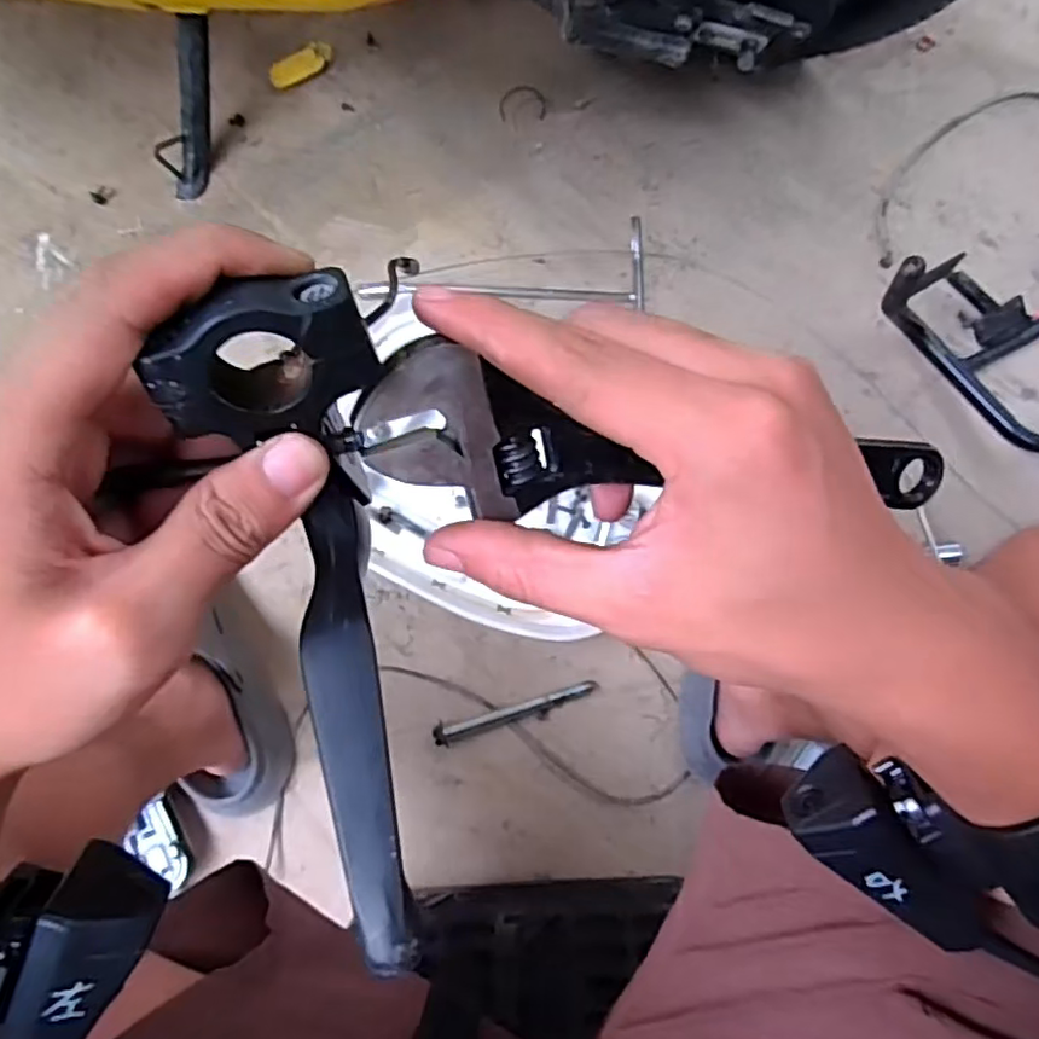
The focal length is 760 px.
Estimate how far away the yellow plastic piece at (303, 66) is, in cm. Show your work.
Endpoints: (270, 83), (331, 49)
Physical span ≈ 7.4 cm
Apparent span = √((331 - 270)² + (83 - 49)²) = 70 px
Distance from the camera = focal length × physical span / apparent span = 760 × 7.4 / 70 = 80.3 cm
